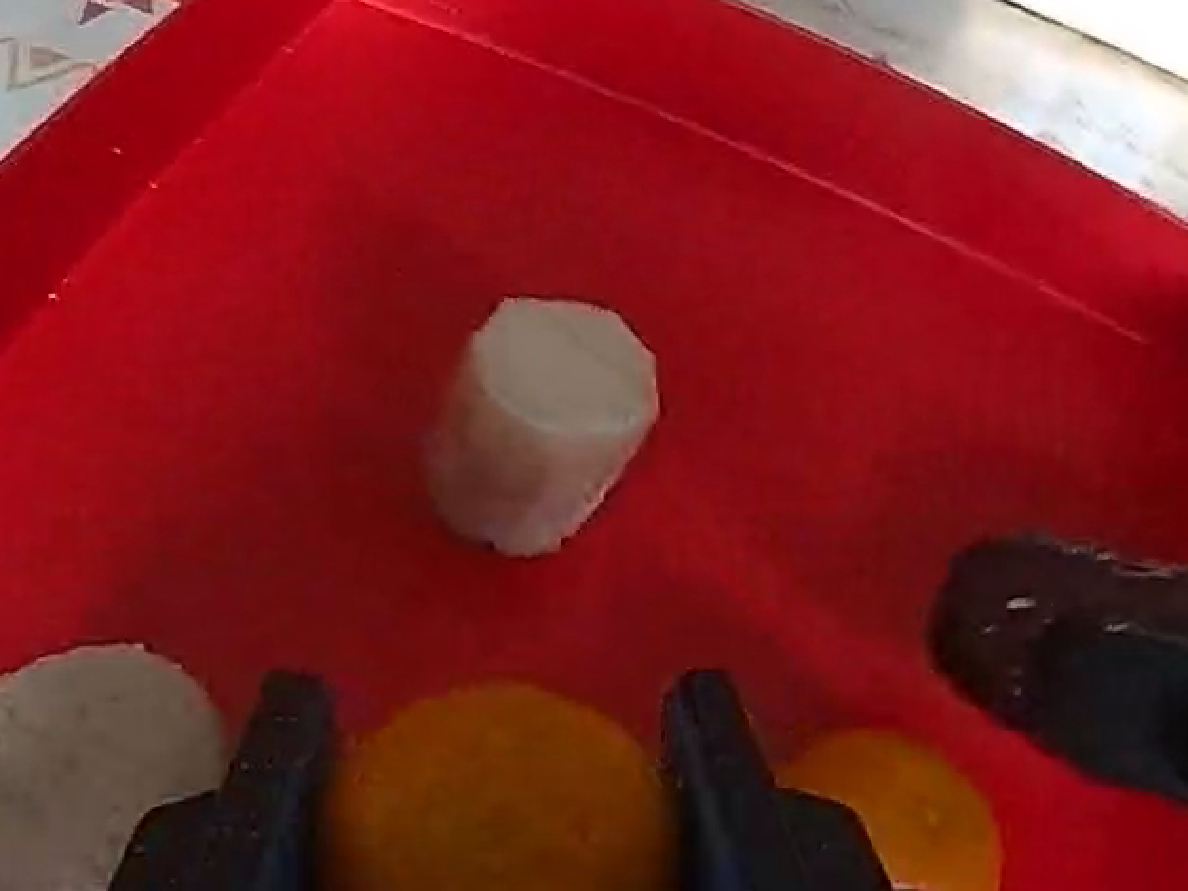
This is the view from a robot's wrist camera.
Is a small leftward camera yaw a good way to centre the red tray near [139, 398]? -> yes
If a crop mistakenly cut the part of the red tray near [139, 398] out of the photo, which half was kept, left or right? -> right
